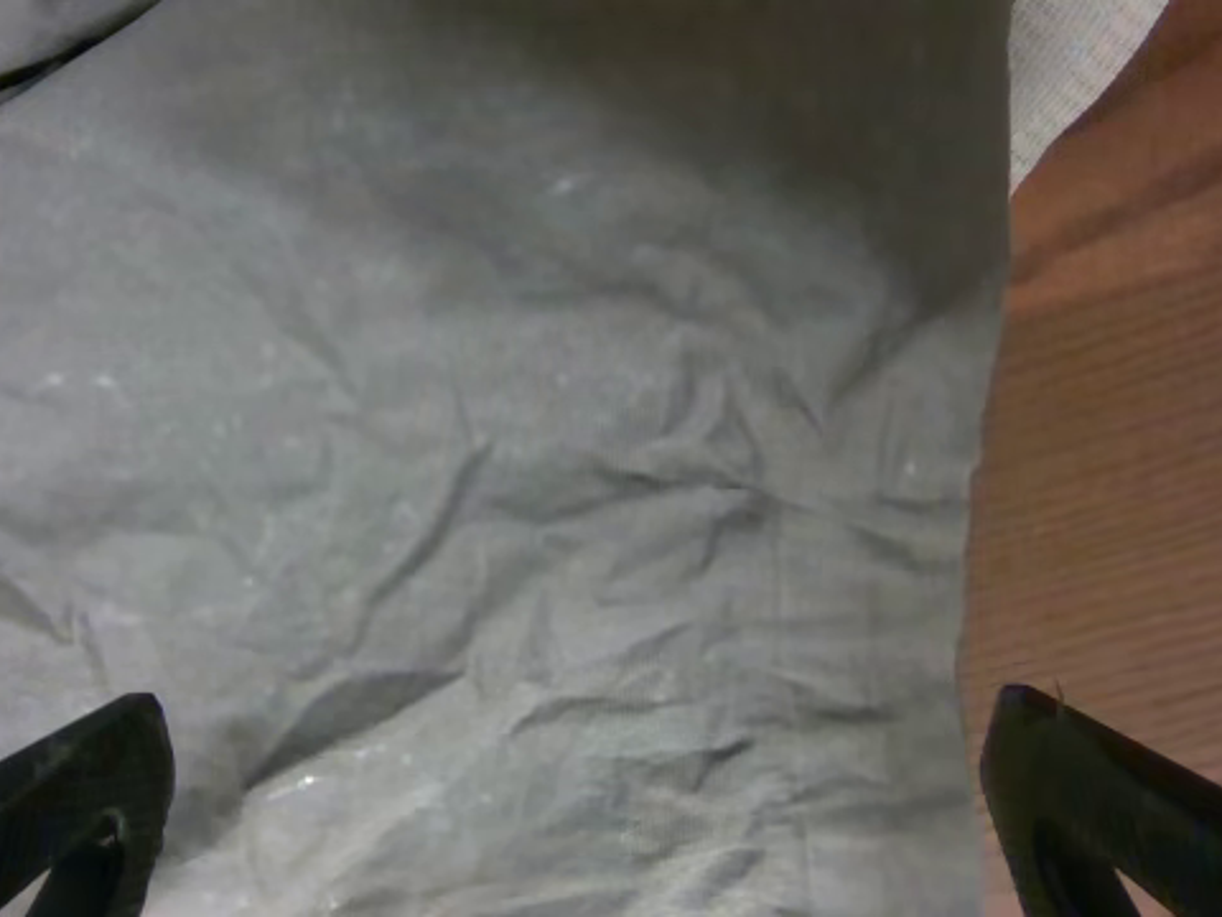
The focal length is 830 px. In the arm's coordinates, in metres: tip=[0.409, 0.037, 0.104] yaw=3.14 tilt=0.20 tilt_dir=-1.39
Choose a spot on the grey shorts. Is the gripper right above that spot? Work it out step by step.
Grey shorts: at (477, 459)
Going straight down, the gripper lands at: (590, 486)
Offset right in the picture ≈ -0.029 m
Offset up in the picture ≈ 0.007 m
Picture right, in the arm's axes = (cos(yaw), sin(yaw)) = (cos(3.14), sin(3.14)) = (-1.000, 0.002)
Picture up, in the arm's axes = (-sin(yaw), cos(yaw)) = (-0.002, -1.000)
Move = offset right × picture right + offset up × picture up = -0.029 × (-1.000, 0.002) + 0.007 × (-0.002, -1.000) = (0.029, -0.007) m
New position = tip + move = (0.409, 0.037) + (0.029, -0.007) = (0.438, 0.030) m
Distance to move = √(0.029² + (-0.007)²) = 0.030 m
Lined up (within 0.02 m)? 0.030 ≥ 0.02, so no
